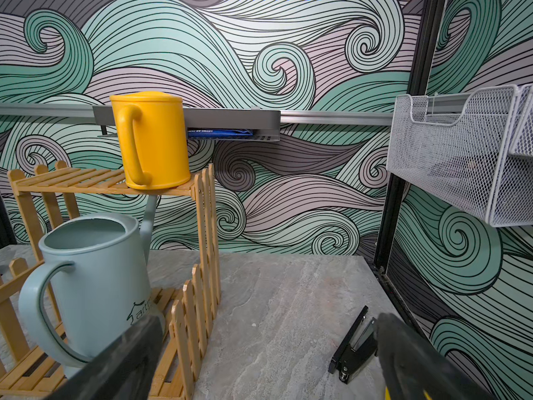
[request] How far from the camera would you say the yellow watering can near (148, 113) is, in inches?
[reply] 11.6 in
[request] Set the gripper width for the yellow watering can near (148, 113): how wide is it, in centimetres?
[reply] 9.4 cm
